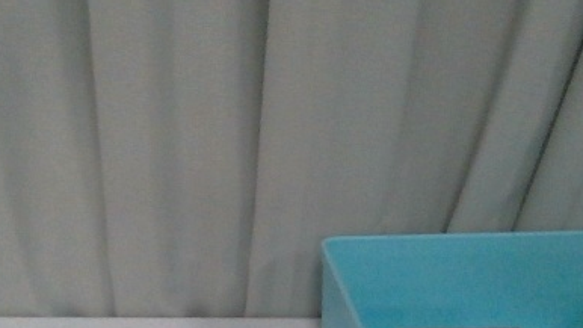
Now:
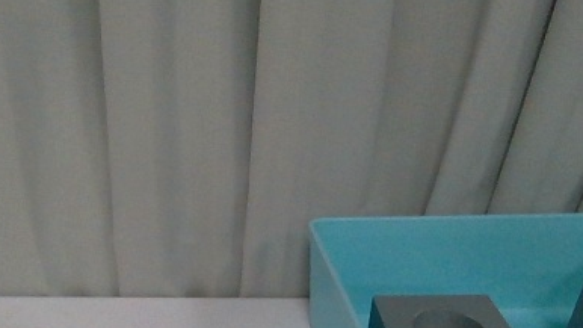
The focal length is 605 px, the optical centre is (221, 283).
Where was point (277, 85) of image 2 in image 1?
[287, 93]
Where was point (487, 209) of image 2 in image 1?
[515, 223]
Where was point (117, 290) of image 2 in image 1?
[112, 310]
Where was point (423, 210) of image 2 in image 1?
[446, 225]
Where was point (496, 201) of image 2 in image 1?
[525, 215]
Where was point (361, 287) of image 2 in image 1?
[378, 312]
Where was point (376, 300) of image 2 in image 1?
out of view
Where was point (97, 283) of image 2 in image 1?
[91, 302]
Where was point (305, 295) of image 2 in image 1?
[317, 316]
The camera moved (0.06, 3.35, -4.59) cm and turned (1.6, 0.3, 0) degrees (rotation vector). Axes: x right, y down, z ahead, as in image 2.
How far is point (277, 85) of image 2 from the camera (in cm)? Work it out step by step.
Same point in image 1: (287, 93)
Lens distortion: small
With the camera's turn undone = (287, 93) rotated by (-1.6, -0.3, 0) degrees = (283, 112)
Parallax in y = 112 − 85 = 27 px
Pixels from centre = 112 − 283 = -171 px
Depth = (focal length × move down − pixels from centre × move ahead) ÷ parallax = (605 × 3.35 − (-171) × (-4.59)) ÷ 27 = (2026.75 − 784.89) ÷ 27 = 1241.86 ÷ 27 = 46.0 cm
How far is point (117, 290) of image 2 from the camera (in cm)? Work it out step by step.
Same point in image 1: (112, 310)
Lens distortion: small
With the camera's turn undone = (112, 310) rotated by (-1.6, -0.3, 0) degrees = (109, 327)
Parallax in y = 327 − 290 = 37 px
Pixels from centre = 327 − 283 = 44 px
Depth = (focal length × move down − pixels from centre × move ahead) ÷ parallax = (605 × 3.35 − 44 × (-4.59)) ÷ 37 = (2026.75 − (-201.96)) ÷ 37 = 2228.71 ÷ 37 = 60.2 cm
